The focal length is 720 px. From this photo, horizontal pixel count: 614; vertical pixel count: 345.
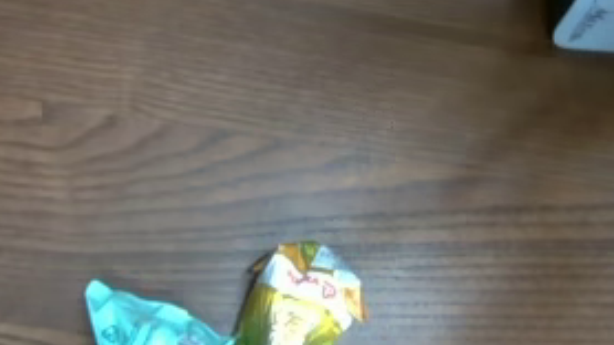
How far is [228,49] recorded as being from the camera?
0.434 meters

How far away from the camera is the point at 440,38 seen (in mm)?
456

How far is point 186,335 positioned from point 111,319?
0.124 feet

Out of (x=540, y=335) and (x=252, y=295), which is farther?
(x=540, y=335)

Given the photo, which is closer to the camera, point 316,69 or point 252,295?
point 252,295

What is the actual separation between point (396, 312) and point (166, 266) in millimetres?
131

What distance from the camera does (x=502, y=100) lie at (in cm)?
45.0

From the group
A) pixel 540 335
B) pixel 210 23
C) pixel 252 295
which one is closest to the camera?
pixel 252 295

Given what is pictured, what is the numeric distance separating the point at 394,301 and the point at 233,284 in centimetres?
9.2

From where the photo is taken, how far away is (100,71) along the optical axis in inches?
16.53

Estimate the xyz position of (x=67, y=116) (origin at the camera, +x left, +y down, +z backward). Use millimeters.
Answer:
(134, -31, -410)

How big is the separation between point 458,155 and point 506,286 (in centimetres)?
8.3

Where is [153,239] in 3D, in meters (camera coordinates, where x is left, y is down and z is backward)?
(0.084, 0.038, -0.397)

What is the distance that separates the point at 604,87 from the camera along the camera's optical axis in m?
0.463

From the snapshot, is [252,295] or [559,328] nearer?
[252,295]

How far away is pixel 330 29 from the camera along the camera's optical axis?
0.447m

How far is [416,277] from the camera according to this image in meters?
0.411

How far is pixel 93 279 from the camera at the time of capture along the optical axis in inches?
15.19

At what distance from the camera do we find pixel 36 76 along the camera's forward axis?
41.4 cm

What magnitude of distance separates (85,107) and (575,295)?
0.306 m

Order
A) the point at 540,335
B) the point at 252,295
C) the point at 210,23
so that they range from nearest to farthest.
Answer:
1. the point at 252,295
2. the point at 540,335
3. the point at 210,23

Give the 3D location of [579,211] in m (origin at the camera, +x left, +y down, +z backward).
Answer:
(-0.168, 0.024, -0.437)

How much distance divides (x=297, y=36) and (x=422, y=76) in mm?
80
